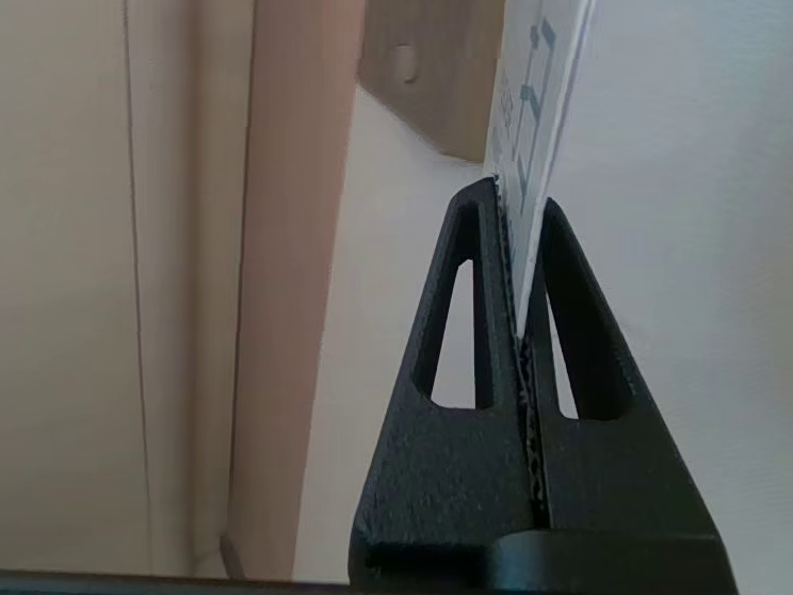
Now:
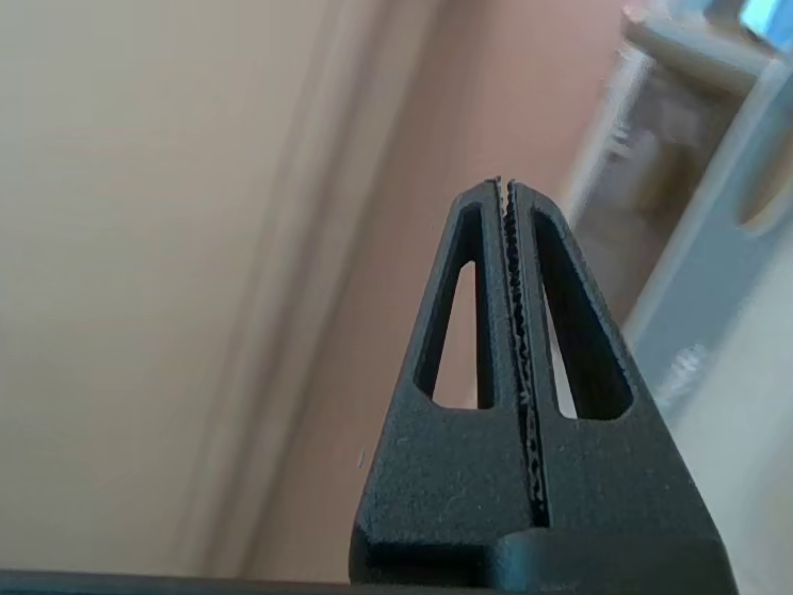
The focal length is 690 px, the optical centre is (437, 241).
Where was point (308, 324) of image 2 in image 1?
[212, 196]
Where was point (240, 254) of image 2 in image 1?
[107, 128]
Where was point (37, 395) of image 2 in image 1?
out of view
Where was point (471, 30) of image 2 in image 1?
out of view
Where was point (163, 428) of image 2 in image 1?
[83, 333]
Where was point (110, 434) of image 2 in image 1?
[26, 349]
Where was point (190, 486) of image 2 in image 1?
[134, 388]
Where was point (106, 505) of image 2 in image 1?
[48, 422]
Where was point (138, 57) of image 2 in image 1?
out of view
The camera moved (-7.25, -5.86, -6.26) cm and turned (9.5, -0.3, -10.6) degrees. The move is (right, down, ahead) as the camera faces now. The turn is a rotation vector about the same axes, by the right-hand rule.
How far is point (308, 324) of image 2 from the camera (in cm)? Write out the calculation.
Same point in image 1: (212, 196)
Lens distortion: small
Without the rotation = (212, 196) rotated by (-9.5, 0.3, 10.6) degrees = (218, 270)
Shift in x = 218 - 308 = -90 px
Pixels from centre = 218 - 437 = -219 px
Depth = (focal length * move right - pixels from centre * move ahead) / shift = (690 * (-7.25) - (-219) * (-6.26)) / (-90) = (-5002.5 - 1370.94) / (-90) = -6373.44 / (-90) = 70.8 cm
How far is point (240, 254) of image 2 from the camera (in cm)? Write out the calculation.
Same point in image 1: (107, 128)
Lens distortion: small
Without the rotation = (107, 128) rotated by (-9.5, 0.3, 10.6) degrees = (133, 186)
Shift in x = 133 - 240 = -107 px
Pixels from centre = 133 - 437 = -304 px
Depth = (focal length * move right - pixels from centre * move ahead) / shift = (690 * (-7.25) - (-304) * (-6.26)) / (-107) = (-5002.5 - 1903.04) / (-107) = -6905.54 / (-107) = 64.5 cm
